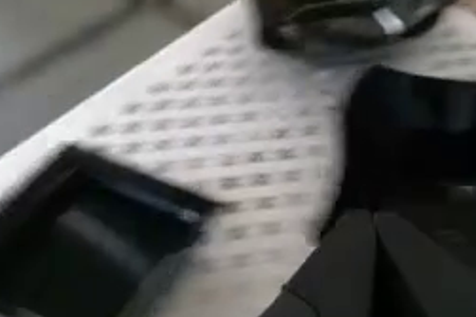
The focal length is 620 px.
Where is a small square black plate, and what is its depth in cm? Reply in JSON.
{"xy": [65, 264], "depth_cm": 18.1}
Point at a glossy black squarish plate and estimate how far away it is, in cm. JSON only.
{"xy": [475, 158], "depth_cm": 22.1}
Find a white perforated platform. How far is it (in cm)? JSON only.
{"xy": [217, 116], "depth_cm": 24.8}
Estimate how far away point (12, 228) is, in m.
0.18
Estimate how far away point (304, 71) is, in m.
0.27
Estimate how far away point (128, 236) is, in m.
0.19
